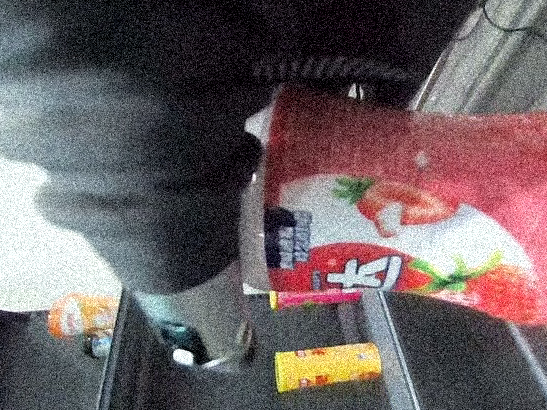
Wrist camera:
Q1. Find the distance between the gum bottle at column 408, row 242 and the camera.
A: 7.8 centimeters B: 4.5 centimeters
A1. A

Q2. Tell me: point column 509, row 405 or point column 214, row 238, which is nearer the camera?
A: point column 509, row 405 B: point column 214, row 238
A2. B

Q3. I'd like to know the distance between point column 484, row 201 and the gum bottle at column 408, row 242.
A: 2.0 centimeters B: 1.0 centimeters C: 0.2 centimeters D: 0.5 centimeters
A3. A

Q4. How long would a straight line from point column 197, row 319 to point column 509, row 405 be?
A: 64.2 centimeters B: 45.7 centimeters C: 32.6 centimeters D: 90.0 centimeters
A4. D

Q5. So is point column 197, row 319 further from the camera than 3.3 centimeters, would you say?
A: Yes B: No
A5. A

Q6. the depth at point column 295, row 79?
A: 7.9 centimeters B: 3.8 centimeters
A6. A

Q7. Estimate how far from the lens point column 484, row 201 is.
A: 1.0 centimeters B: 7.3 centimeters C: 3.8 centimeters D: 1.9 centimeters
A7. B

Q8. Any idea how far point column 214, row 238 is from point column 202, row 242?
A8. 0.3 centimeters.

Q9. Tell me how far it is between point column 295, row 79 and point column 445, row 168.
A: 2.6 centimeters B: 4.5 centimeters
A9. B

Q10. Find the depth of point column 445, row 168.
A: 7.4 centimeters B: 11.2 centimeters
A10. A

